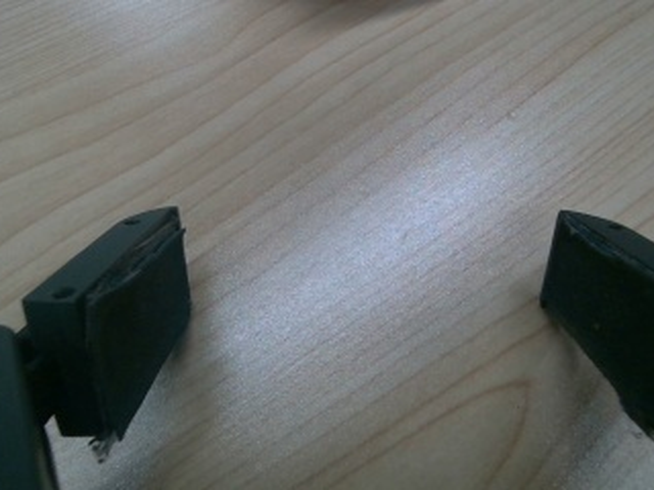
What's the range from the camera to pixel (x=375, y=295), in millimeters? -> 104 millimeters
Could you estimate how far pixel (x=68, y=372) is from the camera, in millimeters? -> 63 millimeters
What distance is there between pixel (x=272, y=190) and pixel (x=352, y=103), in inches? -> 1.4 inches
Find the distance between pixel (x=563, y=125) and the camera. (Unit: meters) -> 0.124 meters
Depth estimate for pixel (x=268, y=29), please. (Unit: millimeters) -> 138 millimeters
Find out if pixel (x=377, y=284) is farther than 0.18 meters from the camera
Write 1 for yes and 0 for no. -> 0
